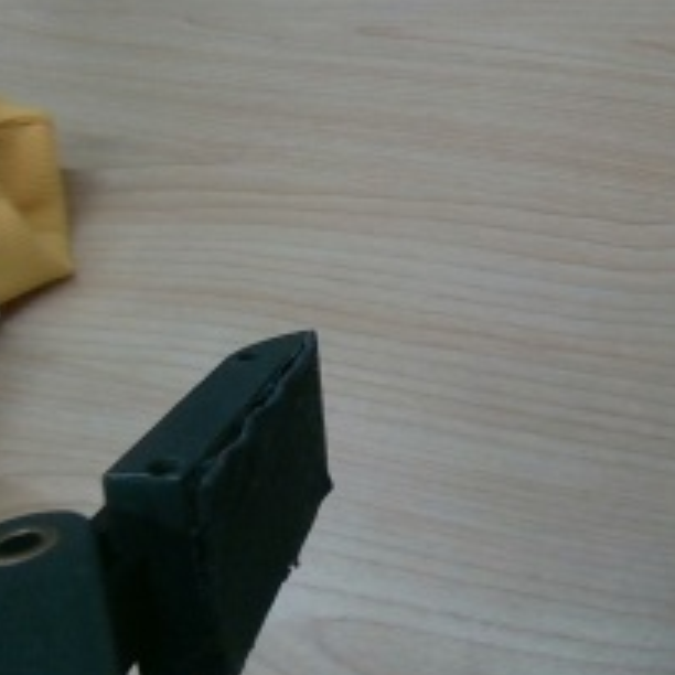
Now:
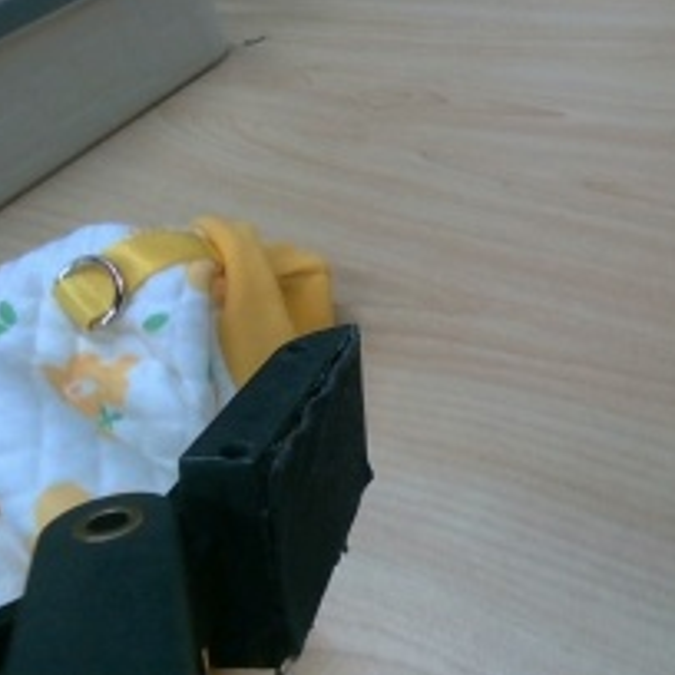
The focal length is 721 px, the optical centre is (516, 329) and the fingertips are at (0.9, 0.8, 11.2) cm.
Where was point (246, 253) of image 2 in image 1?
out of view
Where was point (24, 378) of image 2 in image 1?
out of view
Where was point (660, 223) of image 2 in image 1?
[433, 58]
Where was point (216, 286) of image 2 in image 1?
out of view
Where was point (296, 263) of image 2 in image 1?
[4, 113]
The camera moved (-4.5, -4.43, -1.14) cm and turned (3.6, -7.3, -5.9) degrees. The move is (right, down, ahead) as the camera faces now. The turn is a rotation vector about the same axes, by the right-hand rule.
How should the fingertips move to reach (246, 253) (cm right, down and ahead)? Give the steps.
In image 1: out of view, so can't triangulate
Estimated depth ≈ 23.5 cm
Right of the camera = (x - centre x) · depth / focal length = (246 - 516) · 23.5 / 721 = -8.8 cm
Down from the camera = (y - centre y) · depth / focal length = (253 - 329) · 23.5 / 721 = -2.5 cm
From the fingertips = (right, down, depth) - fingertips = (-8.8, -2.5, 23.5) - (0.9, 0.8, 11.2) = (-9.7, -3.3, 12.3) cm
Between the fingers? no
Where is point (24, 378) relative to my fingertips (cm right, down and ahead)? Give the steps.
In image 1: out of view, so can't triangulate
Estimated depth ≈ 18.5 cm
Right of the camera ≈ -12.8 cm
Down from the camera ≈ 1.3 cm
From the fingertips = (right, down, depth) - fingertips = (-12.8, 1.3, 18.5) - (0.9, 0.8, 11.2) = (-13.7, 0.5, 7.3) cm
Between the fingers? no
